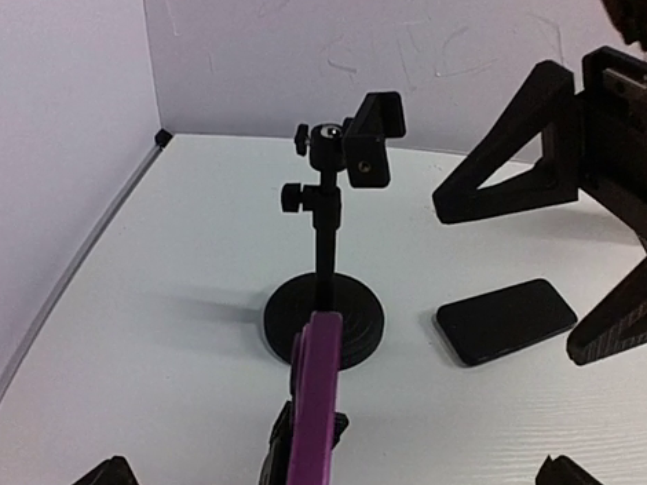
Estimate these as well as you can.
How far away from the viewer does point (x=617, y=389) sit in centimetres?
roughly 37.1 cm
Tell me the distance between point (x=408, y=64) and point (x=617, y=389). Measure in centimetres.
roughly 51.6 cm
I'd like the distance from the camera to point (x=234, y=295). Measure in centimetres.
roughly 46.6 cm
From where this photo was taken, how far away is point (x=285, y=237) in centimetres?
roughly 53.5 cm
